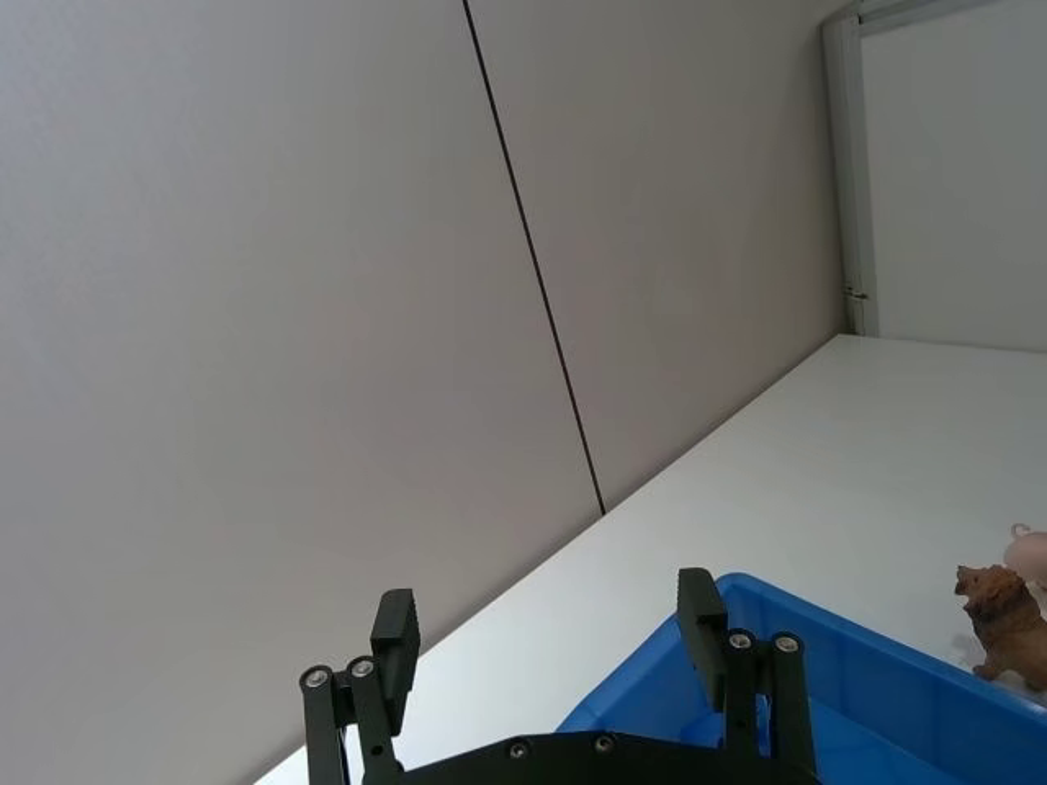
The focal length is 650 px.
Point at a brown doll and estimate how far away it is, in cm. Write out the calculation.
Location: (1002, 609)
Edges: (1001, 566), (1001, 671)
Apparent span = 671 - 566 = 105 px
Physical span ~ 5.3 cm
Depth = focal length * physical span / apparent span = 650 * 5.3 / 105 = 32.8 cm
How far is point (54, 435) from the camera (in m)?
0.327
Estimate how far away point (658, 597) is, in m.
0.475
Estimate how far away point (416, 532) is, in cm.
47.2
